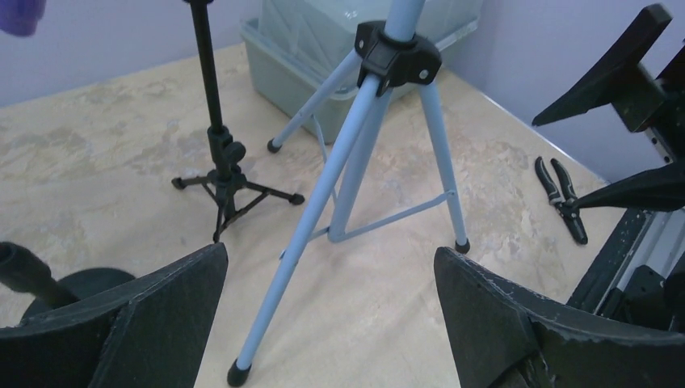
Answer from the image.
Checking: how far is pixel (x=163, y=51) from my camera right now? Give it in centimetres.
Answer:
Approximately 58.7 cm.
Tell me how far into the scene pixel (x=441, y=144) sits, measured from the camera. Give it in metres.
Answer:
Approximately 0.301 m.
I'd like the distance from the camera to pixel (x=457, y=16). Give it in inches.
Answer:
Approximately 23.5 in.
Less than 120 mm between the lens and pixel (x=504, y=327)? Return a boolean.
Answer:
True
